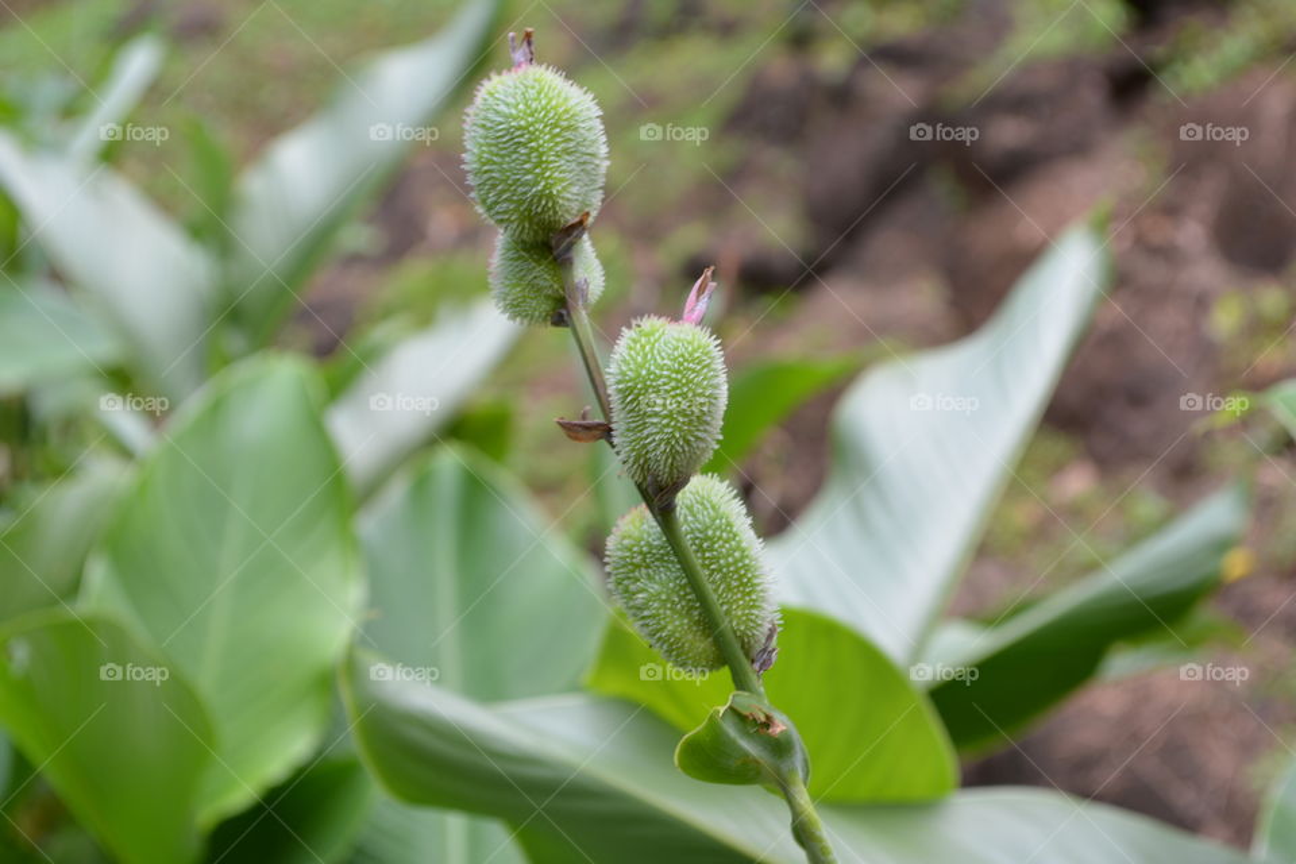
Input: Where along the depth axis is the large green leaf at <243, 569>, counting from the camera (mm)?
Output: It's about 613 mm away.
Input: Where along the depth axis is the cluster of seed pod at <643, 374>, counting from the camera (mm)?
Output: It's about 297 mm away.
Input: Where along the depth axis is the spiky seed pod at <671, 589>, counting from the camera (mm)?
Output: It's about 309 mm away.
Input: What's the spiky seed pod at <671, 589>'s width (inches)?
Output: Looks like 1.0 in.
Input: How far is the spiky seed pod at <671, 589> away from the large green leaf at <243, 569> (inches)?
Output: ~13.1 in
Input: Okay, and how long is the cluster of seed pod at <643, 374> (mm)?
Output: About 106 mm, I think.
